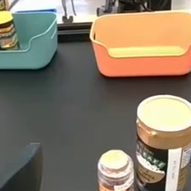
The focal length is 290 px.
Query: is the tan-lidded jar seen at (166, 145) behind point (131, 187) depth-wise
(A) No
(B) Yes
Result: A
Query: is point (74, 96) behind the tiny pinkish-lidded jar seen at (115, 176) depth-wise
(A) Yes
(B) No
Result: A
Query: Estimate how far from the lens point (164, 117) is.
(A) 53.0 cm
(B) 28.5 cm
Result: B
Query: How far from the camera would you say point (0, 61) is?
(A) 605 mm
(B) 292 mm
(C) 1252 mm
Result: A
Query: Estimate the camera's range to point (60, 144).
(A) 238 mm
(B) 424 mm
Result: B
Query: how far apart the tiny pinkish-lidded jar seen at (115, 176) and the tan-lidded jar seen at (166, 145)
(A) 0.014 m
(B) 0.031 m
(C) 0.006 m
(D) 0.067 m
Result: D
